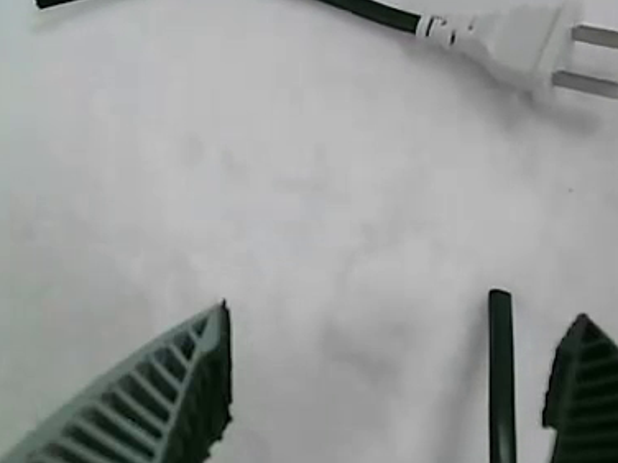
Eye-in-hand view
### How far does the camera sit from the spot at pixel column 589, row 36 (cm)? No need to be exact. Return JSON.
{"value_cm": 18}

### how far away is the spot at pixel column 40, row 30 from the camera in this shot
Use cm. No need to be exact. Return JSON.
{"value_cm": 24}

### Between the spot at pixel column 321, row 64 and the spot at pixel column 311, row 411, which is at greater depth? Return JSON.
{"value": "spot at pixel column 321, row 64"}

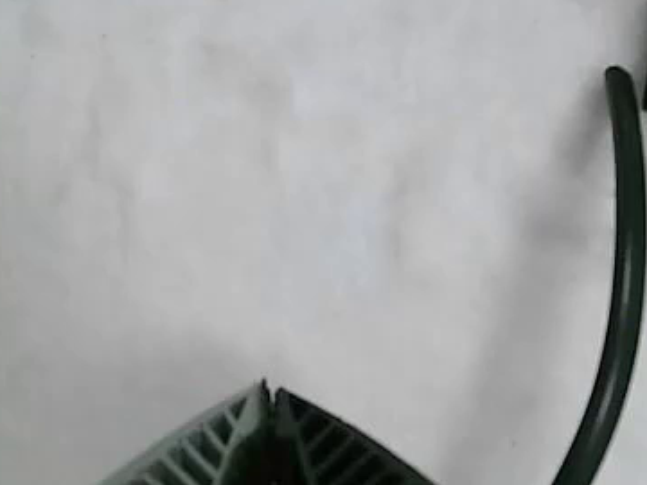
### How far does the camera sit from the spot at pixel column 604, row 239 (cm)? No need to be exact. Return JSON.
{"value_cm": 14}

### how far away is the spot at pixel column 128, row 166 from the camera in this shot
Use cm. No need to be exact. Return JSON.
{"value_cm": 16}

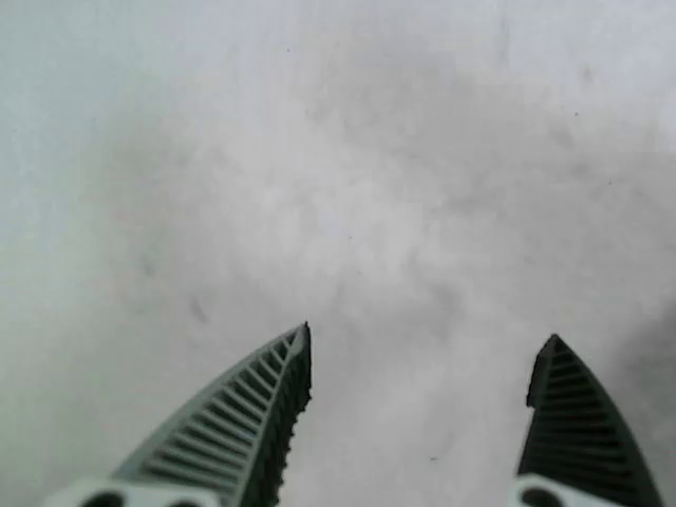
### How far does the camera sit from the spot at pixel column 376, row 316 (cm)? No need to be exact. Return JSON.
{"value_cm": 16}

### how far away is the spot at pixel column 19, row 182 from the camera in this shot
Use cm. No need to be exact. Return JSON.
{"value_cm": 20}

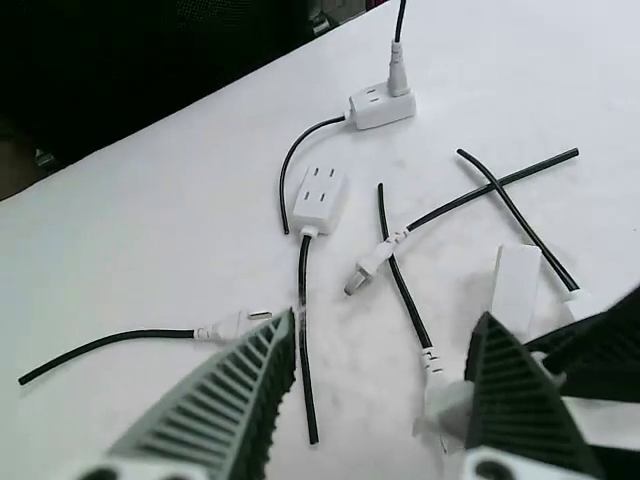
### How far does the camera sit from the spot at pixel column 199, row 45 (cm)? No need to be exact. Return JSON.
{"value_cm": 62}

### how far away is the spot at pixel column 457, row 123 from the camera in this shot
Use cm. No need to be exact. Return JSON.
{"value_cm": 35}

